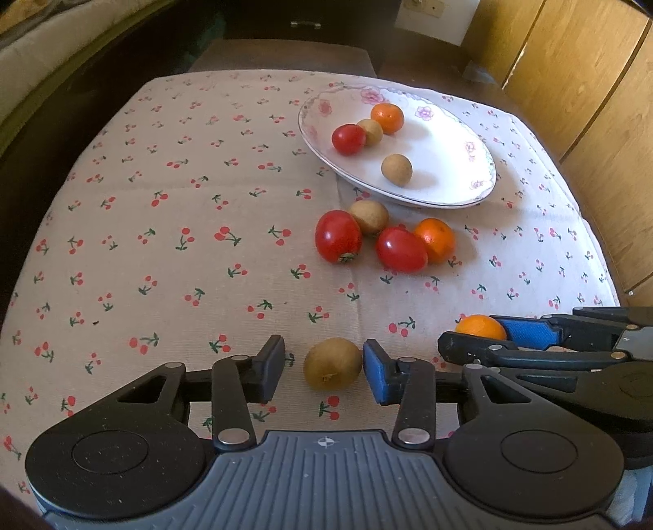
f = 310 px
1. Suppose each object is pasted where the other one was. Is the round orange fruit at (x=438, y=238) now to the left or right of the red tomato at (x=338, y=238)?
left
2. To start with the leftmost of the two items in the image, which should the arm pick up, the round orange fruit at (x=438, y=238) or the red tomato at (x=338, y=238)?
the red tomato
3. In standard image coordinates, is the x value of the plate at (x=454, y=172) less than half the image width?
no
